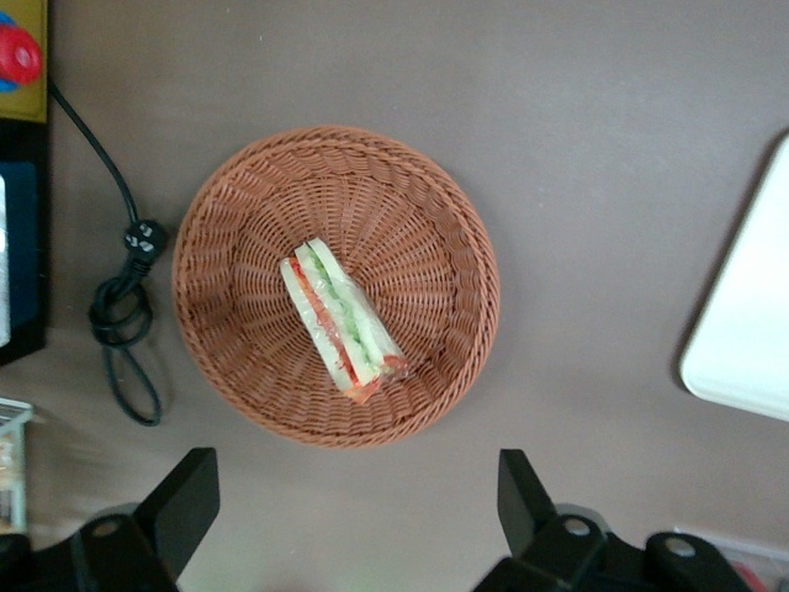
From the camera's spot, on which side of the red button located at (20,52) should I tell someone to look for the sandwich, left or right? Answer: right
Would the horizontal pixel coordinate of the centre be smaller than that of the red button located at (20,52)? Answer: no
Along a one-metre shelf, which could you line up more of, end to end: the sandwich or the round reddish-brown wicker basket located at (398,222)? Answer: the sandwich
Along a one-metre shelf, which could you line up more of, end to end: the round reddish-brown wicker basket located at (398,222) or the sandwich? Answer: the sandwich
